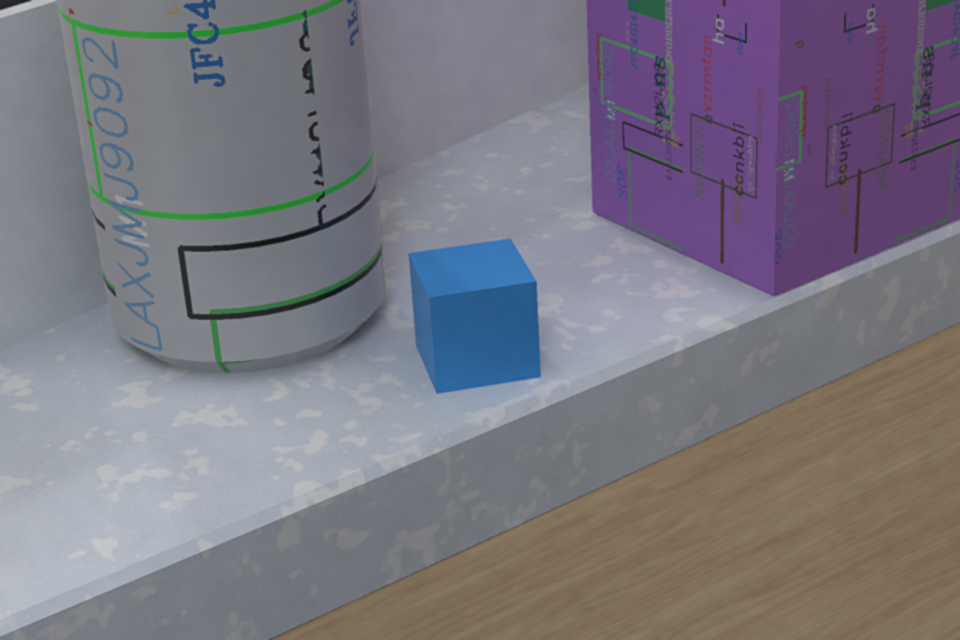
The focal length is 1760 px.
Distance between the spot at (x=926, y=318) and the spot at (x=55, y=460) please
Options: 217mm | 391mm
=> 217mm
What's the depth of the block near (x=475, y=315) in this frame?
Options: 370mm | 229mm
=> 370mm
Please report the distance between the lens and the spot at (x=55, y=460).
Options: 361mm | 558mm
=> 361mm
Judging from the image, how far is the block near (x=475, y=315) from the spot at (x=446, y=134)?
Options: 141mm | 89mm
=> 141mm
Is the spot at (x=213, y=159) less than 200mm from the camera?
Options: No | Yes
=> No
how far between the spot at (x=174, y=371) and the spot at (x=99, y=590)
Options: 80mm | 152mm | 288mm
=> 80mm
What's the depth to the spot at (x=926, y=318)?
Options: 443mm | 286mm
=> 443mm
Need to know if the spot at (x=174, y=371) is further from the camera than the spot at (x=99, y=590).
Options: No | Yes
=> Yes
